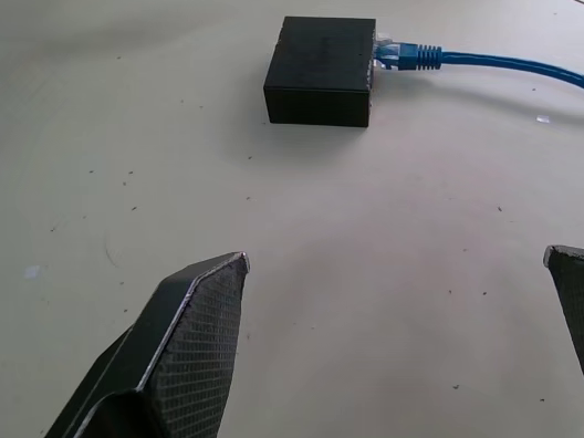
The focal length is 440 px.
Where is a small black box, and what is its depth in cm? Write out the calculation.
Position in the image: (321, 73)
Edges: (269, 69), (372, 73)
Size in pixels = sqrt((372 - 269)^2 + (73 - 69)^2) = 103 px
Physical size ≈ 4.4 cm
Distance from the camera = focal length * physical size / size in pixels = 440 * 4.4 / 103 = 18.8 cm
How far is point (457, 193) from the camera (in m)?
0.17
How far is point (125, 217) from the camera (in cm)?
16.3
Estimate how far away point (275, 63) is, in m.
0.19
